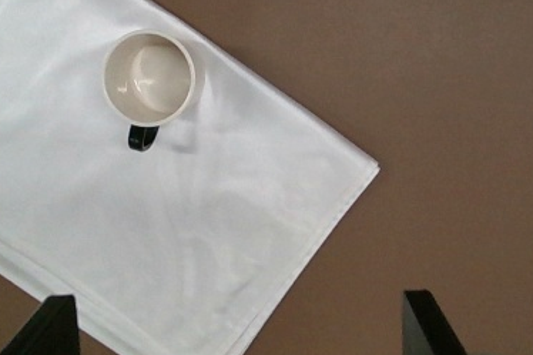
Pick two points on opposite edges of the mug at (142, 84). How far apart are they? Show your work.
Physical span ≈ 10.0 cm
Opposite edges: (118, 110), (181, 44)
Span in the image = √((181 − 118)² + (110 − 44)²) = 91 px
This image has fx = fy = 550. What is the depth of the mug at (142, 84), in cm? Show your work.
Distance from the camera = focal length × physical span / span in the image = 550 × 10.0 / 91 = 60.4 cm
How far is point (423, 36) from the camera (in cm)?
60.7
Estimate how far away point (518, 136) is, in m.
0.607
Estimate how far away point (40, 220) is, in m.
0.631
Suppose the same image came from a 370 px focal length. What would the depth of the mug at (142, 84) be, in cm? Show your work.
Distance from the camera = focal length × physical span / span in the image = 370 × 10.0 / 91 = 40.7 cm
